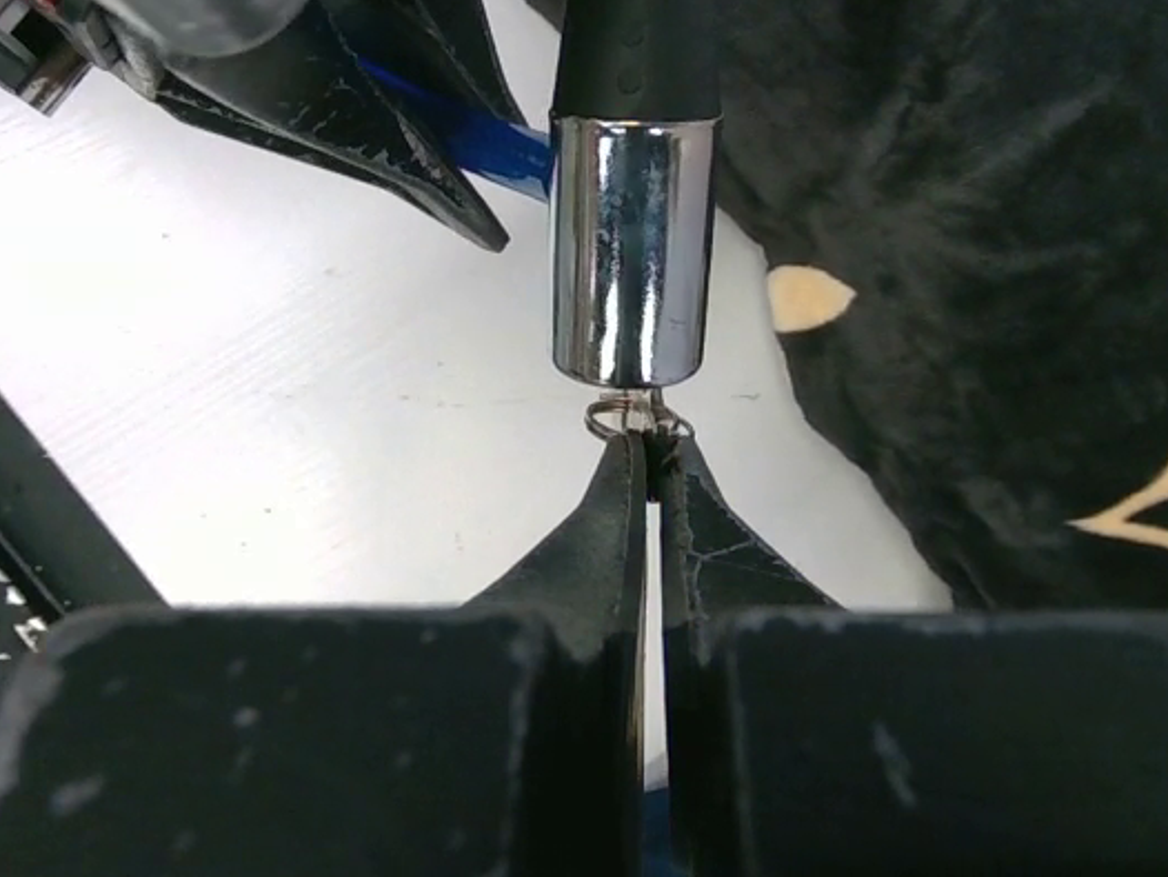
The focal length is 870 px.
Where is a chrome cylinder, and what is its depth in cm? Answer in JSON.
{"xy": [631, 200], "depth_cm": 11.8}
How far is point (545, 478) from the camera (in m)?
0.469
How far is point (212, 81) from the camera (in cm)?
10.7
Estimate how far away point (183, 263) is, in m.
0.407
